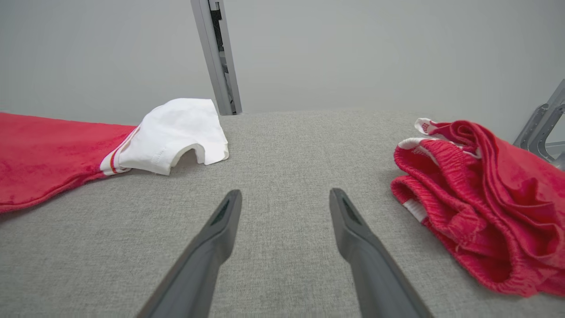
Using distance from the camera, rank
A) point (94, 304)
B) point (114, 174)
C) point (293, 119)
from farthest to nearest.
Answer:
point (293, 119) → point (114, 174) → point (94, 304)

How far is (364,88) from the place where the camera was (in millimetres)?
610

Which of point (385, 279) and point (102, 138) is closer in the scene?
point (385, 279)

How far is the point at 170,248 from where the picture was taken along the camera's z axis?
158 mm

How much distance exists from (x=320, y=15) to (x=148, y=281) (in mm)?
596

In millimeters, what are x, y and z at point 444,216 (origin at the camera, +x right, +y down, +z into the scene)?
(110, 28, 144)

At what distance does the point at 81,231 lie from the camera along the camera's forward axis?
171 millimetres

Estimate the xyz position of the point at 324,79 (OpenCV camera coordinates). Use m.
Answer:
(0.117, -0.260, 0.591)

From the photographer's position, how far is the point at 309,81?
594 millimetres

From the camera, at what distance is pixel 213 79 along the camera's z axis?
57.7 cm

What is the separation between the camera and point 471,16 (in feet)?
1.652

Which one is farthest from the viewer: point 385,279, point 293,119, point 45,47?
point 45,47

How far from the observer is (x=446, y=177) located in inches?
6.06

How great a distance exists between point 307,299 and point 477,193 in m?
0.135

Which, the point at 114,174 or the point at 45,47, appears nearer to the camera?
the point at 114,174

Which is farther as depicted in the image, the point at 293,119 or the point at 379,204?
the point at 293,119

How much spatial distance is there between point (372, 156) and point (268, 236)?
14.9 centimetres

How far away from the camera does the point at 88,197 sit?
20.1 centimetres

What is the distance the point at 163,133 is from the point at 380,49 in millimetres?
569

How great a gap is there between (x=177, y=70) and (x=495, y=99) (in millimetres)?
925

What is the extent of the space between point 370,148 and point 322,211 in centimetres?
11.6

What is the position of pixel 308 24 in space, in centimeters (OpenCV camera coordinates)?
(6.4, -35.6, 51.1)

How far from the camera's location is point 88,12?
46.3 centimetres
